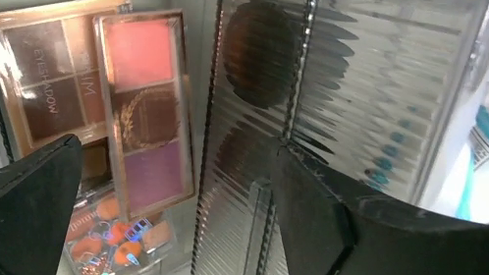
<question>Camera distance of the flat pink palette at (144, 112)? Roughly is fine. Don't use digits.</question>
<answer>nineteen centimetres</answer>
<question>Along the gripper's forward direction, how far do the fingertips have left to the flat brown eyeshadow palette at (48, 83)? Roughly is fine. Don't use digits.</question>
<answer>four centimetres</answer>
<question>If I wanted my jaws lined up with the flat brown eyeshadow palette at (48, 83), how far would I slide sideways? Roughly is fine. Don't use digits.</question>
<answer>left by six centimetres</answer>
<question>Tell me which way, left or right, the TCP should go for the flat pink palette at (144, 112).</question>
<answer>left</answer>
